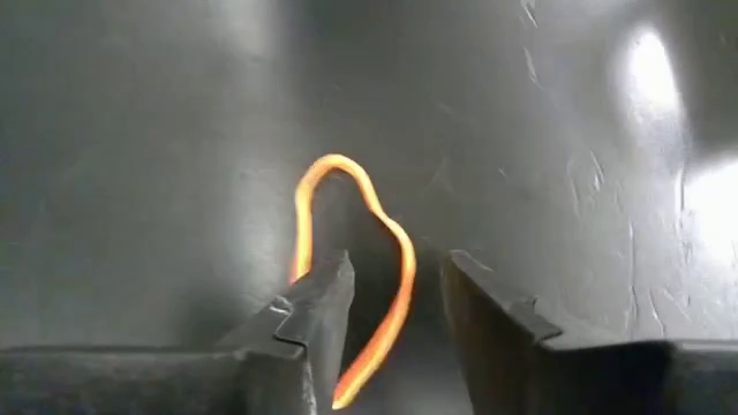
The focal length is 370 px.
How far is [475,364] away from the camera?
0.082m

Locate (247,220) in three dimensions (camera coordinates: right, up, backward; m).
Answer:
(-0.039, -0.005, -0.123)

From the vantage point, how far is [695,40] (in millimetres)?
148

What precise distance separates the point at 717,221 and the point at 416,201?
11.1 cm

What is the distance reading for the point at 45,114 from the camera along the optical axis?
0.125 m

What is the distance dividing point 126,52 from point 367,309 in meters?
0.123

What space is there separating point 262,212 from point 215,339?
1.66 inches

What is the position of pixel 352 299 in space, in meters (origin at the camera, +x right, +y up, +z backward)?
(-0.005, -0.030, -0.120)

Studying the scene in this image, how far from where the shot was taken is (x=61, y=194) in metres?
0.121

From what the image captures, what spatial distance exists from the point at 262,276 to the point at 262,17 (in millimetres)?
93

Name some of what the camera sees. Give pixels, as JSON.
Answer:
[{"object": "orange band", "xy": [407, 270]}]

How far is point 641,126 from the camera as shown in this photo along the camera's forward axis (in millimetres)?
140

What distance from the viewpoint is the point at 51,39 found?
13.0 cm

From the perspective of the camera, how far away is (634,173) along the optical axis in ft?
0.447

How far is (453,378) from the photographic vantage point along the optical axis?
11.9 centimetres
